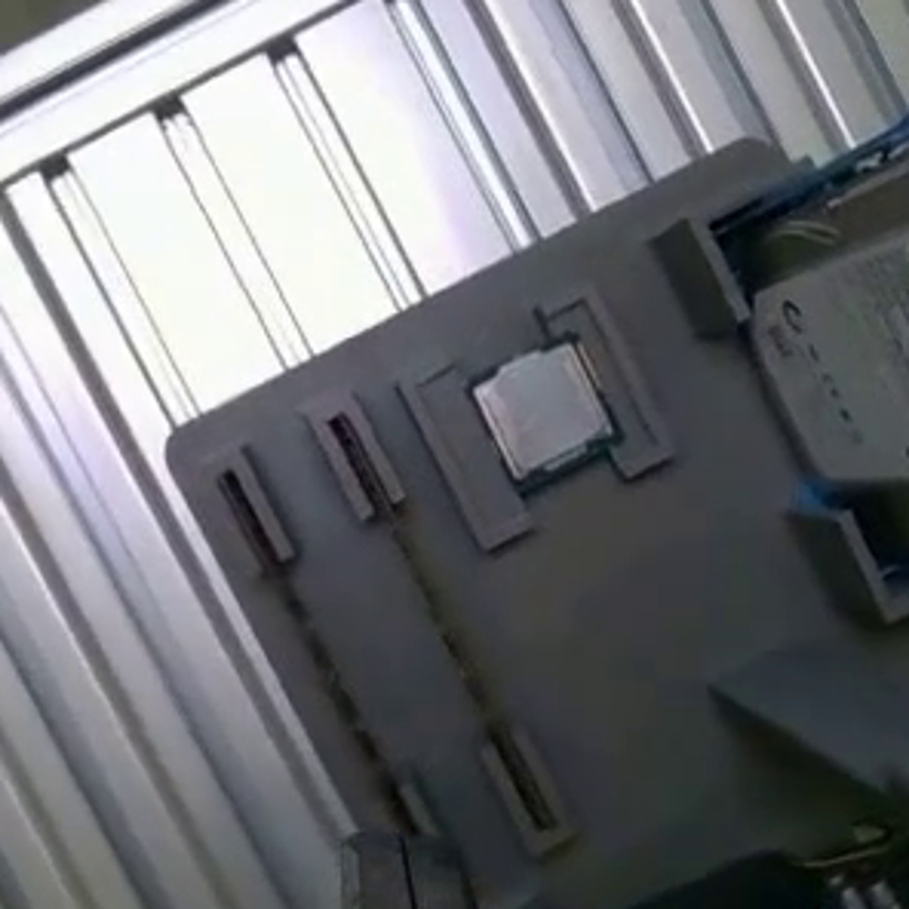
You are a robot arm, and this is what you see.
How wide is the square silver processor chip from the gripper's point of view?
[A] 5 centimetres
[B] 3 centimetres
B
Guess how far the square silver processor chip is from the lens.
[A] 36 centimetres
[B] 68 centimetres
A
